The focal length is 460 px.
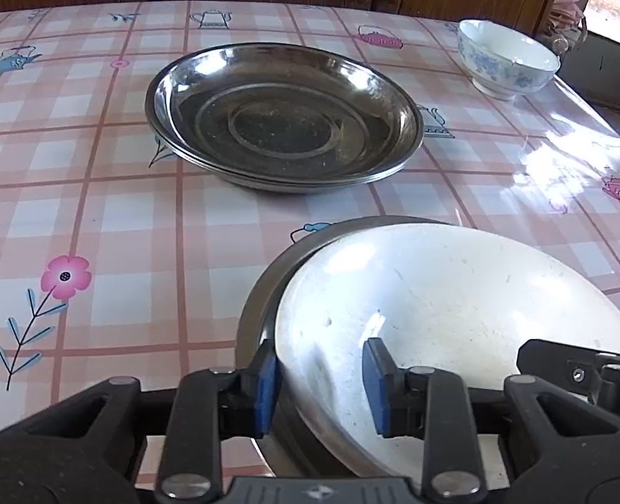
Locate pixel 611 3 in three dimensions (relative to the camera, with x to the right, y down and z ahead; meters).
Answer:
(1.269, -1.049, 1.413)

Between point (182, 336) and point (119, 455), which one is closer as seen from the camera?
point (119, 455)

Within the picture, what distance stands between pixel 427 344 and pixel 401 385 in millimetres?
86

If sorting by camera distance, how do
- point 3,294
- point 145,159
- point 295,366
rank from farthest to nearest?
1. point 145,159
2. point 3,294
3. point 295,366

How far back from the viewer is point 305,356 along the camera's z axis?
0.146m

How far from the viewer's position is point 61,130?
31.8 cm

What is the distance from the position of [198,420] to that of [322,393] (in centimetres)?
6.8

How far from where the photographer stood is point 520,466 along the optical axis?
0.071 m

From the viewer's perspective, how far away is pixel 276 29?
50.1cm

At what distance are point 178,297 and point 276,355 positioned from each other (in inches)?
4.93

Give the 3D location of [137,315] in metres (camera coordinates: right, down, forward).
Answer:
(-0.091, 0.034, 0.228)

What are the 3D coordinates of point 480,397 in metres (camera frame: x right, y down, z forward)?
(0.038, 0.032, 0.093)

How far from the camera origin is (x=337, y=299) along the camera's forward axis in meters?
0.177

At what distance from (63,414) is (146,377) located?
0.135 m

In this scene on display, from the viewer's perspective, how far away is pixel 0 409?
17.7 centimetres

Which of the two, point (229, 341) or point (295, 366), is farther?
point (229, 341)

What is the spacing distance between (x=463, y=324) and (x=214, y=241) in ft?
0.495

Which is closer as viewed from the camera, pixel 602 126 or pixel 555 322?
pixel 555 322

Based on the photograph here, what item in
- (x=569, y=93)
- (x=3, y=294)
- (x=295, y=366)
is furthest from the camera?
(x=569, y=93)

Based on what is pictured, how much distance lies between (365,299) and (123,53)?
38.7 cm

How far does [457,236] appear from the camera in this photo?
200mm

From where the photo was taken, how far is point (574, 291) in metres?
0.177

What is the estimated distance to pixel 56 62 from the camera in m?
0.387
